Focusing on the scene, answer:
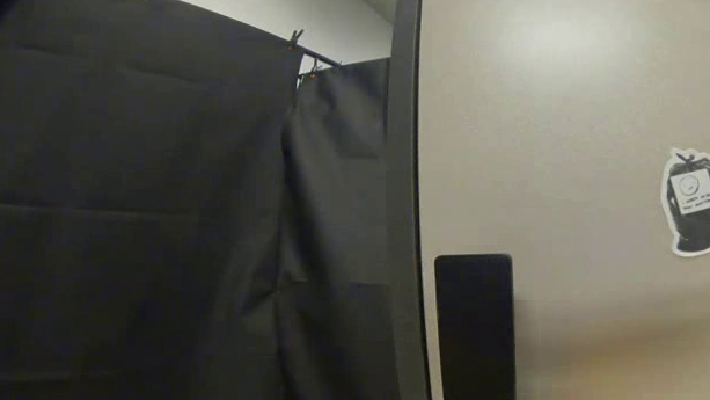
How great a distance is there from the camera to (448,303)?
0.142 meters

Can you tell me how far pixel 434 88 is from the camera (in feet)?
0.583

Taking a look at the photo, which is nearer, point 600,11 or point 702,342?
point 702,342

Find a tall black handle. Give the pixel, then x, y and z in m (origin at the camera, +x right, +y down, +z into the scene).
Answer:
(475, 380), at (0.044, 0.082, 0.129)

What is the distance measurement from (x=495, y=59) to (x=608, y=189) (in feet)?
0.295

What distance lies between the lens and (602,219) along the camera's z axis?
0.411ft

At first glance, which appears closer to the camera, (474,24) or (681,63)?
(681,63)

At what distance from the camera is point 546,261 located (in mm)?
135

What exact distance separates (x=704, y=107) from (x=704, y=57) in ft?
0.110

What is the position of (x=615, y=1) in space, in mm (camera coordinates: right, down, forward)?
(116, -125, 136)

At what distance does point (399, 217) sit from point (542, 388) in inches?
4.25

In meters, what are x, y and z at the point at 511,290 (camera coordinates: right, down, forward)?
(0.057, 0.039, 0.129)

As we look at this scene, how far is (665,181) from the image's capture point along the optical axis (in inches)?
4.46

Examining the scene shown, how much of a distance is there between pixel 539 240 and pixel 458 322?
0.051 metres

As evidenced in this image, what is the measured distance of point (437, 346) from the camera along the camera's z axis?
14.5 centimetres

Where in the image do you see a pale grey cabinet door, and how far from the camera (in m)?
(664, 166), 0.114 m

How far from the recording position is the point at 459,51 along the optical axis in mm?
176

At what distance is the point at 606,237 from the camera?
4.85 inches
